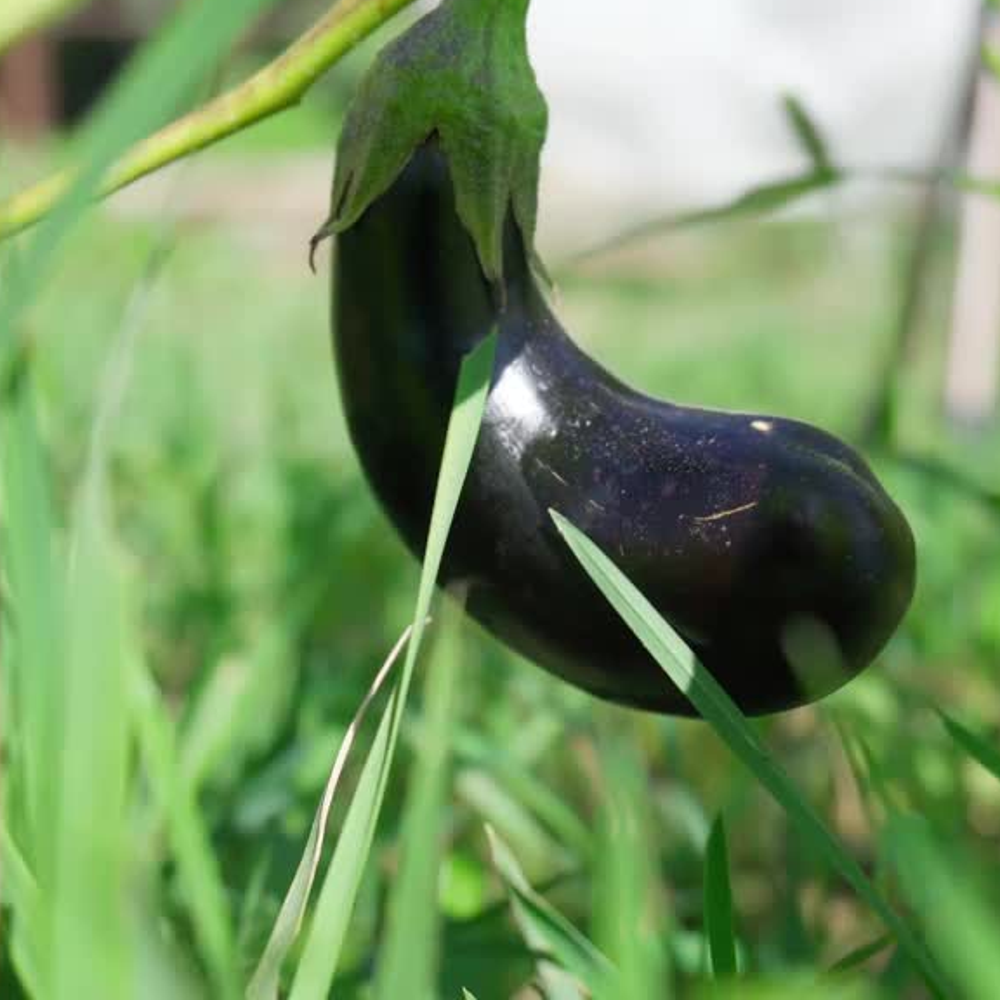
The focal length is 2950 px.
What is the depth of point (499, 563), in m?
0.573
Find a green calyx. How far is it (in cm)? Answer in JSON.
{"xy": [455, 105], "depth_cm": 55.0}
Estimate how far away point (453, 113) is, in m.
0.550
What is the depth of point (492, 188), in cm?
55.7
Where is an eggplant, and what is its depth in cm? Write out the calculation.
Position in the image: (606, 471)
Endpoints: (332, 280), (860, 667)
Size in the image = √((860 − 332)² + (667 − 280)²) = 655 px
Actual size ≈ 12.7 cm
Distance from the camera = focal length × actual size ÷ size in the image = 2950 × 12.7 ÷ 655 = 57.2 cm
